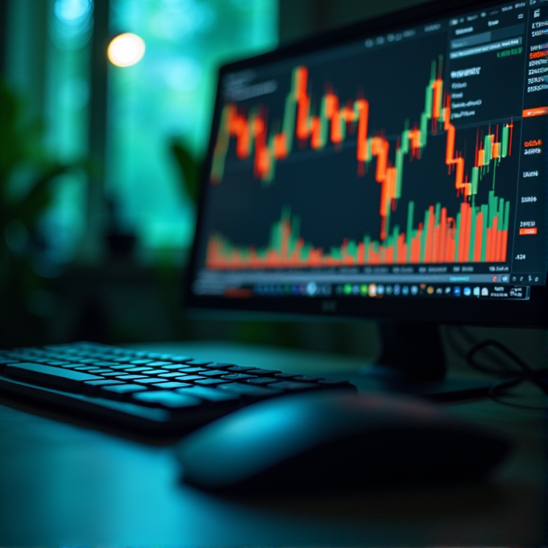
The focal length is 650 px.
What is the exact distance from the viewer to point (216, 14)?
2492 mm

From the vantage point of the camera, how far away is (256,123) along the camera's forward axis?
102 centimetres

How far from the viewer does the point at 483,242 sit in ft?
2.34

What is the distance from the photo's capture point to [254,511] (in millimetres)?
332

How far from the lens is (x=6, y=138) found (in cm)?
210

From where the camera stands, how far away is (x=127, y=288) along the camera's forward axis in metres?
2.27

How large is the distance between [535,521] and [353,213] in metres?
0.57

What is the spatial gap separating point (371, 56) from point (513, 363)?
49cm

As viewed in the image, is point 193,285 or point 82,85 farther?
point 82,85

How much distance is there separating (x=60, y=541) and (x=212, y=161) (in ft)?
2.81

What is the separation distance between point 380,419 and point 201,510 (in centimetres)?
11

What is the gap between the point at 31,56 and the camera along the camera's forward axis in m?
2.79

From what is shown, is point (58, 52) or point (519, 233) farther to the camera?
point (58, 52)

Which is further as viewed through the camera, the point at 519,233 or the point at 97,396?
the point at 519,233

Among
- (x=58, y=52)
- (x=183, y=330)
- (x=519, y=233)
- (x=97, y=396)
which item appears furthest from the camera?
(x=58, y=52)

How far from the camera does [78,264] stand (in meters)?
2.31

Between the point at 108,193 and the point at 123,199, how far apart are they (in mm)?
135

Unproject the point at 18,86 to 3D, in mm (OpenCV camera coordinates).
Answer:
(-1058, -777, 2697)

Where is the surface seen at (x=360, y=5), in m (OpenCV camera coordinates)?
(0.20, -0.61, 1.47)

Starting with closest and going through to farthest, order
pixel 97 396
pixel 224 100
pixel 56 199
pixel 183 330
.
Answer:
pixel 97 396 → pixel 224 100 → pixel 183 330 → pixel 56 199

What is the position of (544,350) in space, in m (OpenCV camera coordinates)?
(0.34, 0.10, 0.83)

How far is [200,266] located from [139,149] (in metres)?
1.69

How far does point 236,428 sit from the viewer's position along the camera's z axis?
0.37 m
